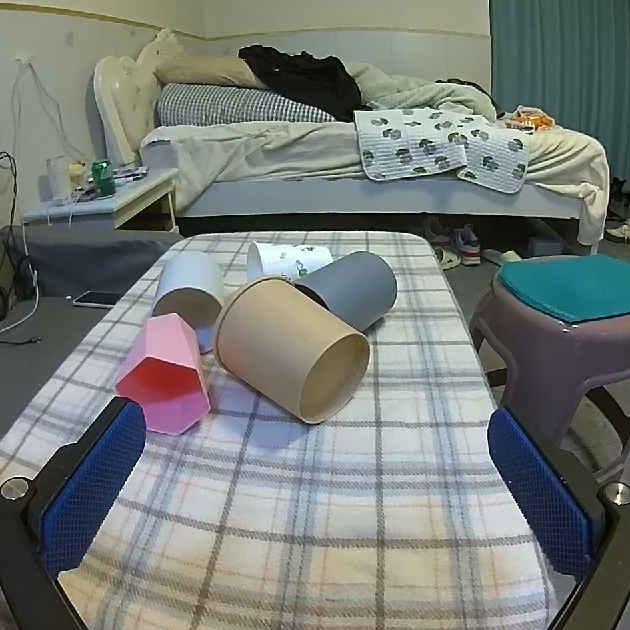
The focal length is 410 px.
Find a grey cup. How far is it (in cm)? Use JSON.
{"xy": [353, 289], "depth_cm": 35.4}
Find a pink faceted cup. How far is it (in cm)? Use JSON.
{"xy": [166, 375], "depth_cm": 27.7}
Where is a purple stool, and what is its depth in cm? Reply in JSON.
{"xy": [573, 329], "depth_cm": 46.7}
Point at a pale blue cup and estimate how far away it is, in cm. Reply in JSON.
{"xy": [189, 289], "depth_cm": 34.4}
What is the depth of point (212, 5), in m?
2.46
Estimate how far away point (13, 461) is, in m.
0.23
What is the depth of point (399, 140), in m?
1.46
